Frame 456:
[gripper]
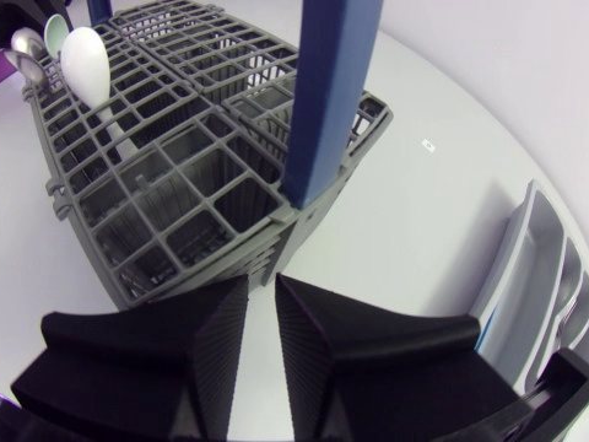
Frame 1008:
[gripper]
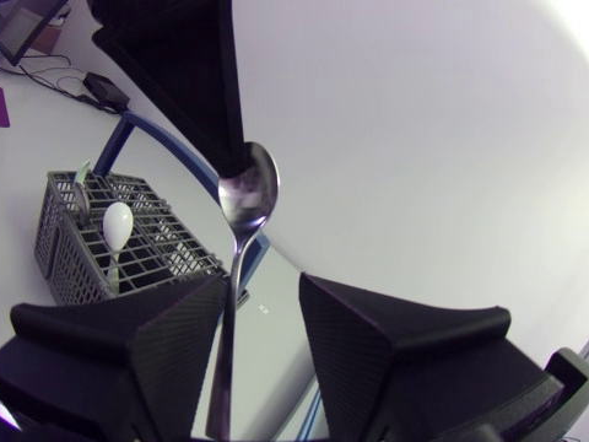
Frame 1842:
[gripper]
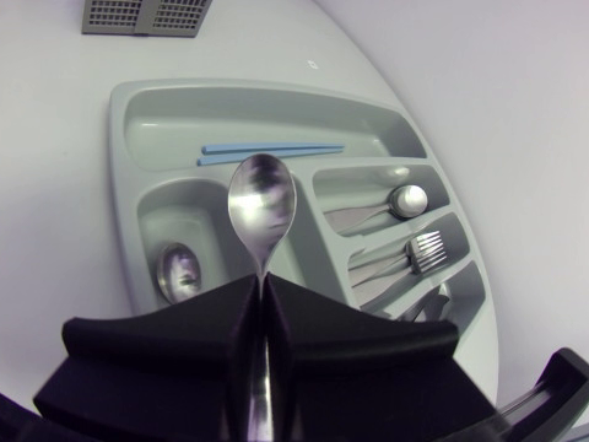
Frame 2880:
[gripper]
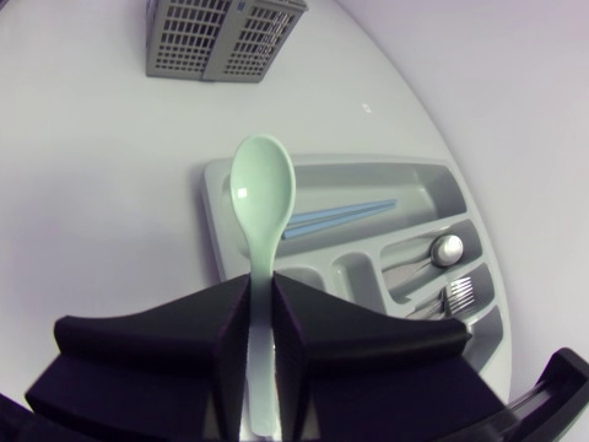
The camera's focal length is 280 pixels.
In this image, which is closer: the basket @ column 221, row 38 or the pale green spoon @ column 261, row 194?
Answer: It looks like the pale green spoon is nearer.
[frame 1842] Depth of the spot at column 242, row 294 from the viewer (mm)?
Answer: It's about 73 mm away.
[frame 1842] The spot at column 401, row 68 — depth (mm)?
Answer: Approximately 540 mm.
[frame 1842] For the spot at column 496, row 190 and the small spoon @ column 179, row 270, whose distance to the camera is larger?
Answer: My answer is the spot at column 496, row 190.
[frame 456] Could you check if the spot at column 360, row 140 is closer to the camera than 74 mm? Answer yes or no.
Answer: No.
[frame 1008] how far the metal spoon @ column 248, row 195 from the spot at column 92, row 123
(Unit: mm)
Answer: It's about 782 mm.
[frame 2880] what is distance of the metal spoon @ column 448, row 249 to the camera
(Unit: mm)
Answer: 342 mm.
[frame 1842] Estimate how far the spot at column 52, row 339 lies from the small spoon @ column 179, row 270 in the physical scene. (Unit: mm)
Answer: The distance is about 92 mm.
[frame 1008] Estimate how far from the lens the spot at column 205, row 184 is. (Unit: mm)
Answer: About 210 mm from the camera.
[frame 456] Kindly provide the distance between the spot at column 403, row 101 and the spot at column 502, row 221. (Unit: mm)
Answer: I get 214 mm.
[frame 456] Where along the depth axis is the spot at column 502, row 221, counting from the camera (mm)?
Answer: 287 mm or so.
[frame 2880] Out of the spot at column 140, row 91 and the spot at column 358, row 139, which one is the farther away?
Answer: The spot at column 358, row 139 lies farther out.
